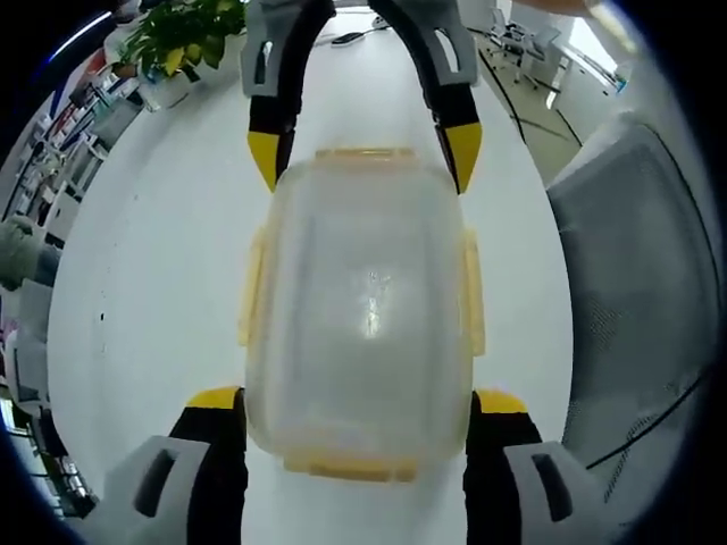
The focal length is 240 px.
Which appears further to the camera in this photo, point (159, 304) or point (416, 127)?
point (416, 127)

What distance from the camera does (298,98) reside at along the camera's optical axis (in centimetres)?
10.2

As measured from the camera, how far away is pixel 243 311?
7.35 inches

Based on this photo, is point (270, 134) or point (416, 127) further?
point (416, 127)

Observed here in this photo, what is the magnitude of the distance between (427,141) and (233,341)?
11.11 inches

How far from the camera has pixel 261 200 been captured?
220 millimetres

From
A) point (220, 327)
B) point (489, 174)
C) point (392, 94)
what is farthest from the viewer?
point (392, 94)

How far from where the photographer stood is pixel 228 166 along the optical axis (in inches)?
9.63

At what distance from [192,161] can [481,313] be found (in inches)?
16.26

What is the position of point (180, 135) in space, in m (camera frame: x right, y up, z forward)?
(-0.352, 0.284, 0.302)

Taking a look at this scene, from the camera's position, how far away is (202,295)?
0.639ft

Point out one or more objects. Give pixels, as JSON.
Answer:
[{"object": "white table", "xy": [148, 284]}, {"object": "potted plant", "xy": [187, 28]}, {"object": "grey chair", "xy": [631, 260]}, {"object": "clear plastic food container", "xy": [362, 307]}]

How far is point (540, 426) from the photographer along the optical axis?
13.7 centimetres

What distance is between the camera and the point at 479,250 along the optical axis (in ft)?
0.62

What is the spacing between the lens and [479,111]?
0.815ft

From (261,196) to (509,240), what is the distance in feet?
0.81

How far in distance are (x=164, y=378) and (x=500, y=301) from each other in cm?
33.2

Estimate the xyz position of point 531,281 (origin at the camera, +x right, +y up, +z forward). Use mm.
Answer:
(153, 0, 176)
